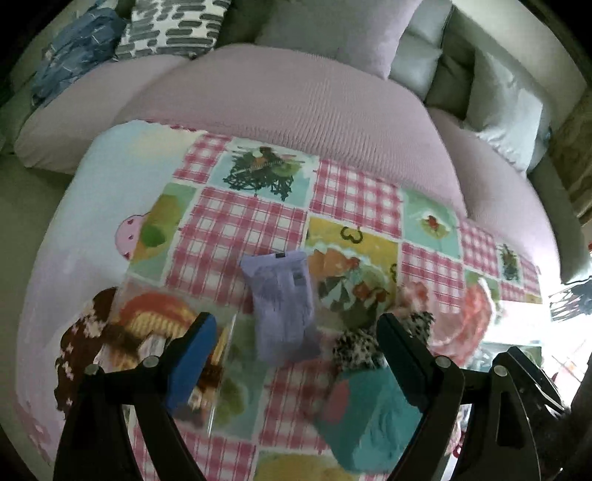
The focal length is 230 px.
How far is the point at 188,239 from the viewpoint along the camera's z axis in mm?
212

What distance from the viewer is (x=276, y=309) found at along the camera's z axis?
19.2cm

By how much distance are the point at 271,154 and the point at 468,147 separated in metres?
0.610

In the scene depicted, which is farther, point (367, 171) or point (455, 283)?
point (367, 171)

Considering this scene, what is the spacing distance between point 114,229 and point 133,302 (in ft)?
0.422

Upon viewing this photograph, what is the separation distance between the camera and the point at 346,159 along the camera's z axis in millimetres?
311

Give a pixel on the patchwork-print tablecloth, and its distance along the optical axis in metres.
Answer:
(259, 222), 0.235 metres

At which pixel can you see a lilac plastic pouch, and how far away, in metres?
[283,307], 0.193 metres

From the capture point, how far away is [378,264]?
245 mm

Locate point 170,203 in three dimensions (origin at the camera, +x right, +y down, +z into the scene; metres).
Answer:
(-0.139, -0.057, 0.223)

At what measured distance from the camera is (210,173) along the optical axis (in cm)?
24.7

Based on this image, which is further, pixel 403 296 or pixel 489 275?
pixel 489 275

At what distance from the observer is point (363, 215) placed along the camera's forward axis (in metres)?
0.264

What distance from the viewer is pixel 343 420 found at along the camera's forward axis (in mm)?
121

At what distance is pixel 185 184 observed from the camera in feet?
0.772

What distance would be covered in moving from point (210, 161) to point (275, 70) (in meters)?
0.335

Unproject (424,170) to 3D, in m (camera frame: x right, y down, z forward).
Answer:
(0.239, -0.155, 0.349)

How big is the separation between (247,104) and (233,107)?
0.025m

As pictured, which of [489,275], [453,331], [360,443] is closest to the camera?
[360,443]
